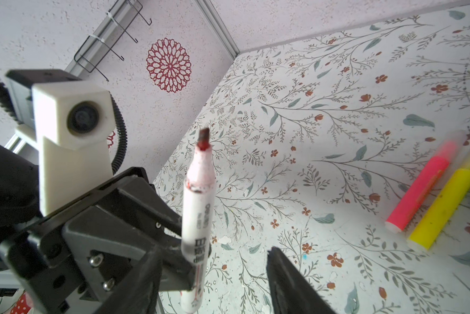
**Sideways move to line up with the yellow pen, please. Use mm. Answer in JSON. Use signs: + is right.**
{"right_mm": 222}

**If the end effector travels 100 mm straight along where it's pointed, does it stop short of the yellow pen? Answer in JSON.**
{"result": false}

